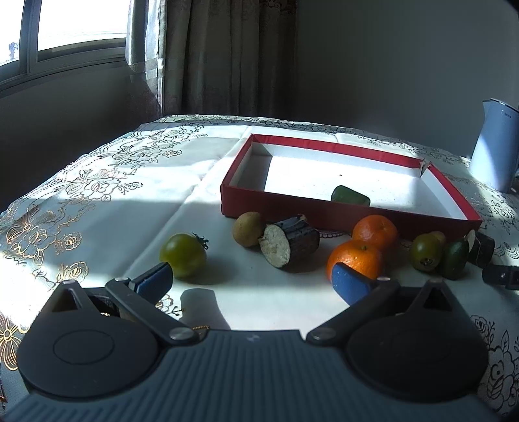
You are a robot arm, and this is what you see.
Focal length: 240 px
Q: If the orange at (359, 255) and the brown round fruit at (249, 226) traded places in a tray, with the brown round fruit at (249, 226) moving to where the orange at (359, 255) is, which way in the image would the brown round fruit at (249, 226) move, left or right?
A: Right
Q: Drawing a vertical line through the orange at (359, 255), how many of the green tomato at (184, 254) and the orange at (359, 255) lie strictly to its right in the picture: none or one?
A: None
